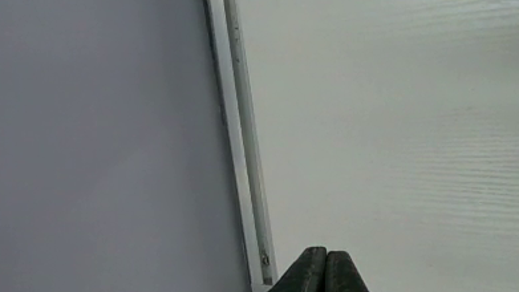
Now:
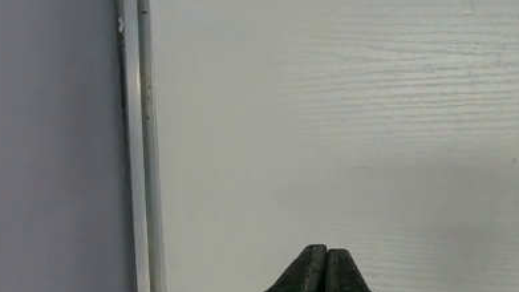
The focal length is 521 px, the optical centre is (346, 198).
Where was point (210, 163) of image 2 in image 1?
[304, 107]
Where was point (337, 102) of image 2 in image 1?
[435, 37]
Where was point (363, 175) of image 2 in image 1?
[464, 115]
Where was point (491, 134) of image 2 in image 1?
out of view
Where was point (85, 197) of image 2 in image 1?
[187, 145]
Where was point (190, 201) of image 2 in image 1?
[287, 145]
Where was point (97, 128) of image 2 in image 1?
[190, 74]
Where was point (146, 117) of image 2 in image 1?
[236, 61]
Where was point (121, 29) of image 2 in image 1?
out of view
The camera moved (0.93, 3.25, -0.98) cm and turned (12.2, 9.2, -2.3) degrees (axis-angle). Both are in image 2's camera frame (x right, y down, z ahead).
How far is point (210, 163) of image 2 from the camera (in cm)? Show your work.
In image 1: (304, 107)
Lens distortion: small
Without the rotation = (304, 107) rotated by (-12.2, -9.2, 2.3) degrees = (220, 215)
Disparity in y = 215 - 163 = 52 px
Pixels from centre = 215 - 198 = 17 px
Depth = (focal length * move down - pixels from centre * move ahead) / disparity = (521 * 3.25 - 17 * (-0.98)) / 52 = (1693.25 - (-16.66)) / 52 = 1709.91 / 52 = 32.9 cm
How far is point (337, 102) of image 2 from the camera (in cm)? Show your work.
In image 1: (435, 37)
Lens distortion: small
Without the rotation = (435, 37) rotated by (-12.2, -9.2, 2.3) degrees = (352, 156)
Disparity in y = 156 - 102 = 54 px
Pixels from centre = 156 - 198 = -42 px
Depth = (focal length * move down - pixels from centre * move ahead) / disparity = (521 * 3.25 - (-42) * (-0.98)) / 54 = (1693.25 - 41.16) / 54 = 1652.09 / 54 = 30.6 cm
